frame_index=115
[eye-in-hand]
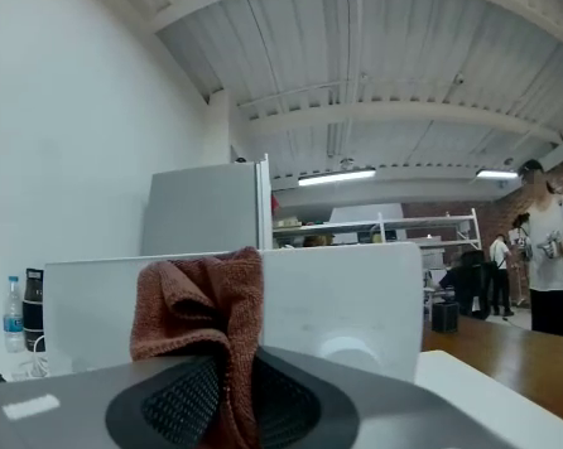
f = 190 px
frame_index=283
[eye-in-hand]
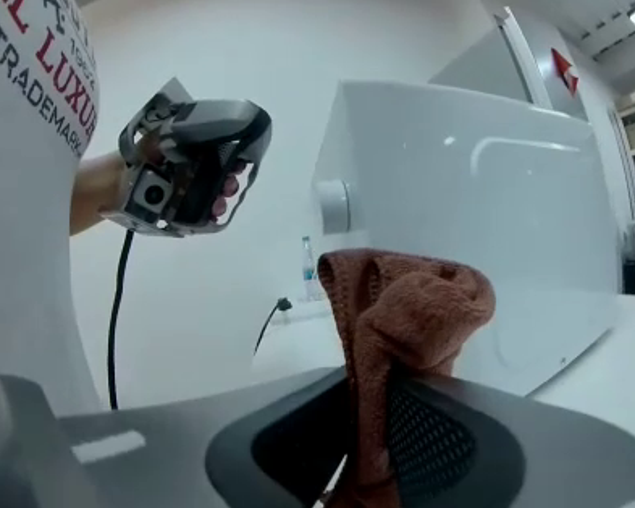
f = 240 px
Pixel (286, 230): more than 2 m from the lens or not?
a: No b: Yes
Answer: a: No
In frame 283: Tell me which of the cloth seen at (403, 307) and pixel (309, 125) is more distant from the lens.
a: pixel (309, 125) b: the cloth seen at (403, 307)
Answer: a: pixel (309, 125)
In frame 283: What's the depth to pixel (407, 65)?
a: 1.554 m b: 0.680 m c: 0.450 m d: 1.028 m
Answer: d: 1.028 m
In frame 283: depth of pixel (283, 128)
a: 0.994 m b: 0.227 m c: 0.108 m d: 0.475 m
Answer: a: 0.994 m
